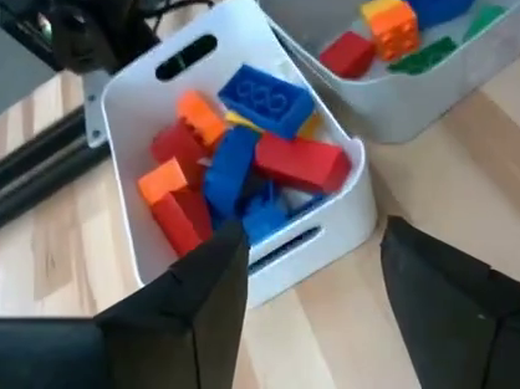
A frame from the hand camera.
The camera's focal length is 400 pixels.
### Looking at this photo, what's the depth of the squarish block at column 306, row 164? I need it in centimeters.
26.3

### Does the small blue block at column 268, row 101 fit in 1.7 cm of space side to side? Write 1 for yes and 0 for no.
0

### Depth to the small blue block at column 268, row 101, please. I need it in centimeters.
27.1

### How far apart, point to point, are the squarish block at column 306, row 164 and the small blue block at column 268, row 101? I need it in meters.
0.050

